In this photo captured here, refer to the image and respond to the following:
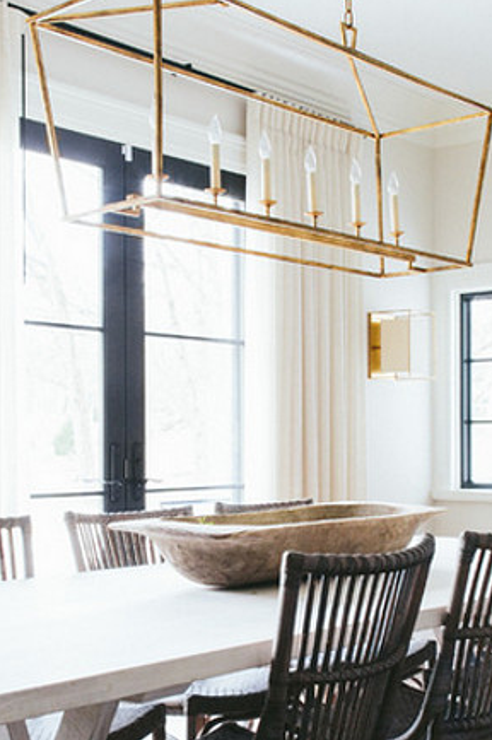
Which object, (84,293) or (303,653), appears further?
(84,293)

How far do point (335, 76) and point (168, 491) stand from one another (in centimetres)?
227

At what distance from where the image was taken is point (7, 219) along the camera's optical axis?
4126mm

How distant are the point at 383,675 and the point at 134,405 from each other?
2764 millimetres

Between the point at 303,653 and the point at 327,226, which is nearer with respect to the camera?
the point at 303,653

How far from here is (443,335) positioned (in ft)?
20.7

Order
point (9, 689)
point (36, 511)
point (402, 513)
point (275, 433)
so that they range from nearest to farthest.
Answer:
point (9, 689) → point (402, 513) → point (36, 511) → point (275, 433)

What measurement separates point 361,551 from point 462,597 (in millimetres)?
532

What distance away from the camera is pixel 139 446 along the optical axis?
4.74 metres

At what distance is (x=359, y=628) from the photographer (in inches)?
78.7

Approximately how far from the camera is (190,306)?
200 inches

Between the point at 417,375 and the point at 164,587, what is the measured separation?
342cm

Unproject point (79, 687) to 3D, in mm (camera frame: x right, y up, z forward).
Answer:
(-251, -479, 1697)

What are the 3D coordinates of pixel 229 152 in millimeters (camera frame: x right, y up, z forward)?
(-70, 961, 5189)

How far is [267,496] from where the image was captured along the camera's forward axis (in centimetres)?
513

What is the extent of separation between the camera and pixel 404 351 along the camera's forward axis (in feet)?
19.3

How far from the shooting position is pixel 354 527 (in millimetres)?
2840

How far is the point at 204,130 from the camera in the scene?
16.4ft

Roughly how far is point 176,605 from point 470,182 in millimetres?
4261

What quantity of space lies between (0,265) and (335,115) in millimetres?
2324

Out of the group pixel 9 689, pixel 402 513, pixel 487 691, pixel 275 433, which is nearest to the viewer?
pixel 9 689

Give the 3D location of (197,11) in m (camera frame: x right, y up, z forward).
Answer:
(-0.20, 1.46, 4.82)

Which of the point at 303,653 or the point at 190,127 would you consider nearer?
the point at 303,653
